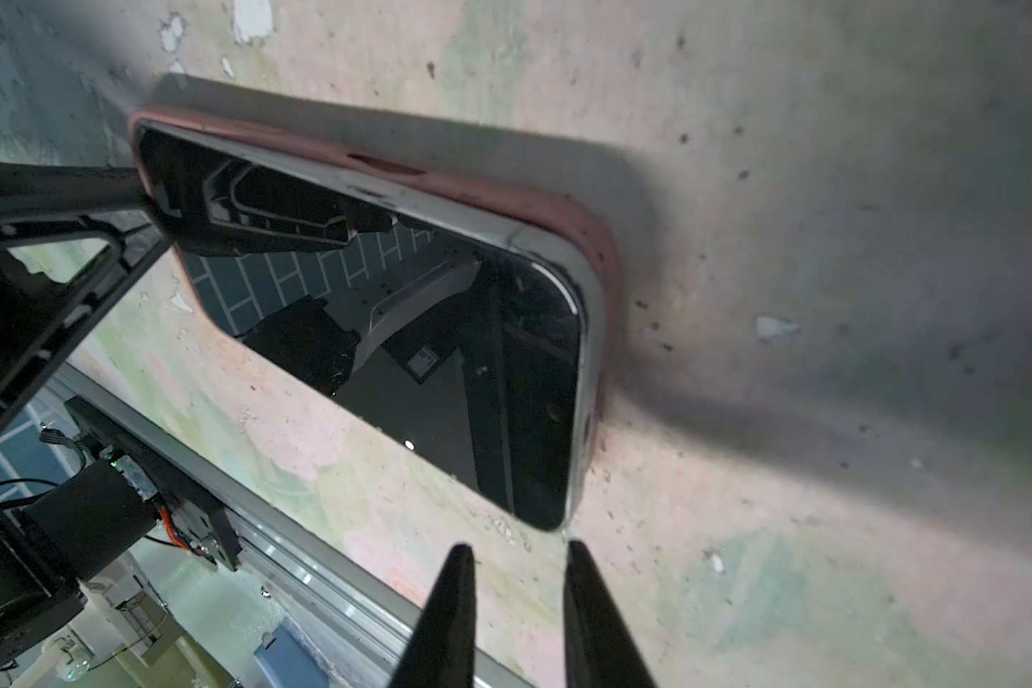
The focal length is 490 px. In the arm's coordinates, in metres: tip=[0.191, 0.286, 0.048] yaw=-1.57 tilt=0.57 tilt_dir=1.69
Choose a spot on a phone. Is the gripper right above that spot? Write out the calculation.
Phone: at (407, 346)
Where the gripper would land: (555, 489)
Offset right in the image ≈ -0.041 m
Offset up in the image ≈ 0.021 m
Image right, in the arm's axes = (cos(yaw), sin(yaw)) = (cos(-1.57), sin(-1.57)) = (0.001, -1.000)
Image up, in the arm's axes = (-sin(yaw), cos(yaw)) = (1.000, 0.001)
Move = offset right × image right + offset up × image up = -0.041 × (0.001, -1.000) + 0.021 × (1.000, 0.001) = (0.021, 0.041) m
Goal = tip + move = (0.191, 0.286) + (0.021, 0.041) = (0.212, 0.327) m
Distance to move = √(0.021² + 0.041²) = 0.046 m
Lined up (within 0.02 m)? 0.046 ≥ 0.02, so no
